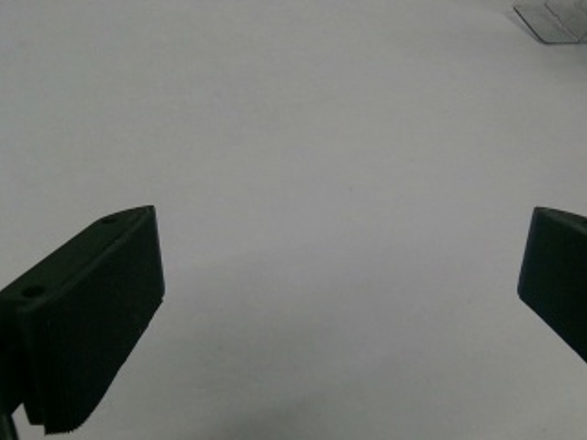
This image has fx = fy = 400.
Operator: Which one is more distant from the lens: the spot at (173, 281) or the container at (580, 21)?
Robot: The container at (580, 21).
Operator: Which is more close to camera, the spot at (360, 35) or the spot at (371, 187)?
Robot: The spot at (371, 187).
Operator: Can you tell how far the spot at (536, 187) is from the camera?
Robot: 8.8 inches.
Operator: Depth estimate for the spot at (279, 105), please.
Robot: 9.7 inches.
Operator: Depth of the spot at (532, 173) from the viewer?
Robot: 9.1 inches.
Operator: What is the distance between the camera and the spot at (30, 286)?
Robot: 2.6 inches.
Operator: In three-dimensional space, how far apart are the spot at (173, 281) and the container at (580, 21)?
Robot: 17.6 inches.
